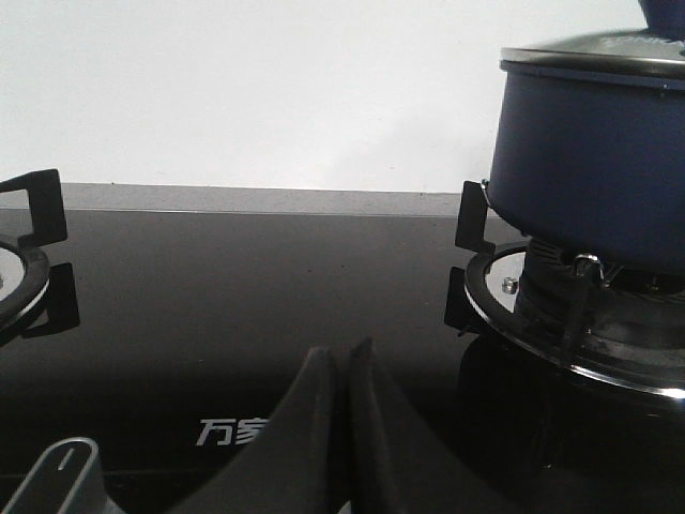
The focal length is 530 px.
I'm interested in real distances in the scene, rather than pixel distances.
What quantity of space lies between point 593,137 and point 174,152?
16.02 inches

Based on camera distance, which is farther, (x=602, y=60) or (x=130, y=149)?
(x=130, y=149)

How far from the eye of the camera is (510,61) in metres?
0.27

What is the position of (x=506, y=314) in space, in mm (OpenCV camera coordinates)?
(94, 45, 304)

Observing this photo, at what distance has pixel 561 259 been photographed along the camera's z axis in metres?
0.29

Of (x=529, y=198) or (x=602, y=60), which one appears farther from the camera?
(x=529, y=198)

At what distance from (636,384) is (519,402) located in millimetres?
59

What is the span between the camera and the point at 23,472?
20.1cm

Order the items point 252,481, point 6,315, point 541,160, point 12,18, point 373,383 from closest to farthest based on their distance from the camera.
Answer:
1. point 252,481
2. point 373,383
3. point 541,160
4. point 6,315
5. point 12,18

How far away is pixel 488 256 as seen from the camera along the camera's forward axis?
375 mm

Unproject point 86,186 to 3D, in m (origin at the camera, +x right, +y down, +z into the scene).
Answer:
(-0.252, -0.048, 0.522)

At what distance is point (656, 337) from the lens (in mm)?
266

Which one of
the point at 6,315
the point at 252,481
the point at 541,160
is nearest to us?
the point at 252,481

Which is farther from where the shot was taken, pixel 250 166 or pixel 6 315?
pixel 250 166

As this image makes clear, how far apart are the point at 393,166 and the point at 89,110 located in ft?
0.99

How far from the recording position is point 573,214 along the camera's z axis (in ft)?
0.83

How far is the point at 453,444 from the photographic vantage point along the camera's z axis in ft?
0.74

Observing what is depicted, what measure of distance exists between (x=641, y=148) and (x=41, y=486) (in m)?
0.26

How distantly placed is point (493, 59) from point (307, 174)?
0.717 feet

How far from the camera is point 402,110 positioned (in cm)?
53.8

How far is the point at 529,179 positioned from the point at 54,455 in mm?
239

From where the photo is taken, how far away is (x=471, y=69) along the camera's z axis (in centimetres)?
52.9

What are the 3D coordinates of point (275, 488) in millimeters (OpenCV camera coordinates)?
(-8, 29, 60)
